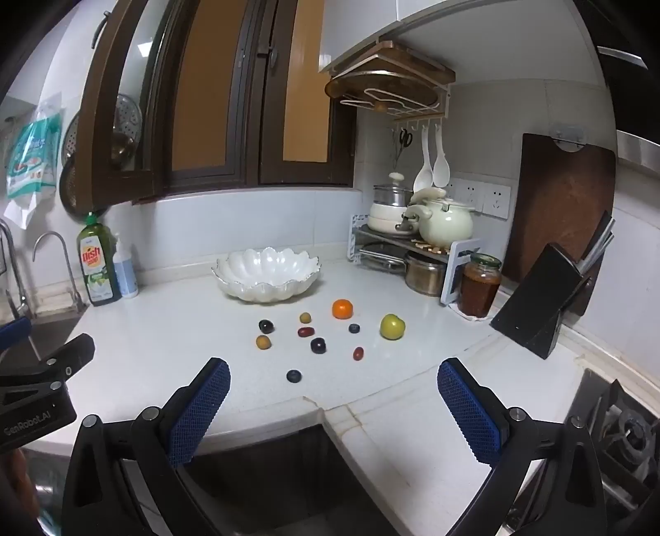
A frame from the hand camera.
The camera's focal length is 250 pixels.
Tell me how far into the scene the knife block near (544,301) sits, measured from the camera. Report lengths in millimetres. Roughly 381 millimetres
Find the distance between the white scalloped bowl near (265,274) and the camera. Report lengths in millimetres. Roughly 720 millimetres
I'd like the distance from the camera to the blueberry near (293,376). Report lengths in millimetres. Roughly 357 millimetres
